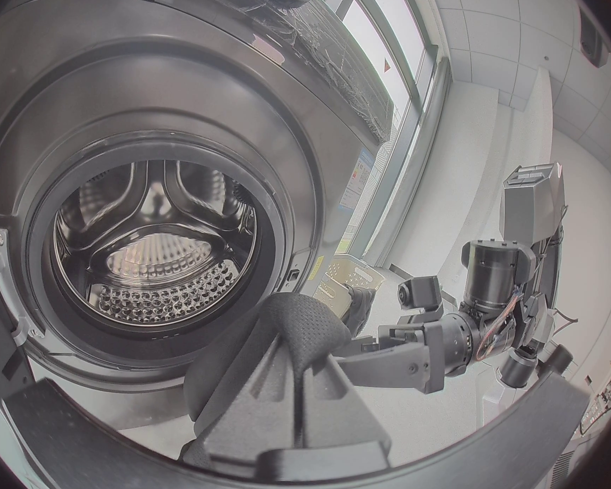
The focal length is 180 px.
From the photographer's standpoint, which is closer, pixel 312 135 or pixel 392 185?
pixel 312 135

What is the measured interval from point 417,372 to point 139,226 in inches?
20.69

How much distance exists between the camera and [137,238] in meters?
0.338

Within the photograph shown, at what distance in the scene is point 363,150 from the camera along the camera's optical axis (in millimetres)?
274

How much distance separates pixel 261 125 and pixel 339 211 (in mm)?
201

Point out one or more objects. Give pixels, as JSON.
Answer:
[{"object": "cloth", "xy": [294, 323]}]

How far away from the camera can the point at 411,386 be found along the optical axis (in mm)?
92

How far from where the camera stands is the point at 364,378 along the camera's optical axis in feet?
0.323

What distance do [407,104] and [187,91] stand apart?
2.282 meters

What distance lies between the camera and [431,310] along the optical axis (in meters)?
0.154

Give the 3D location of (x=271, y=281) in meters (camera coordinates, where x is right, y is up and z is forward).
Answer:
(-0.054, -0.060, 0.289)

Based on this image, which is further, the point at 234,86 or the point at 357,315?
the point at 357,315

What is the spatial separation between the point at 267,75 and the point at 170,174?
331mm

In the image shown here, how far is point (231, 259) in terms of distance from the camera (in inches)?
21.11

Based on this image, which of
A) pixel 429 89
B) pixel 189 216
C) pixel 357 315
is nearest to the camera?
pixel 189 216

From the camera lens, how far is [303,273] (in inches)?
13.49

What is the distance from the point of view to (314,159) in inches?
8.55

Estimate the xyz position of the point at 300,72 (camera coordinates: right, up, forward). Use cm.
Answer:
(-0.3, 16.9, 13.6)
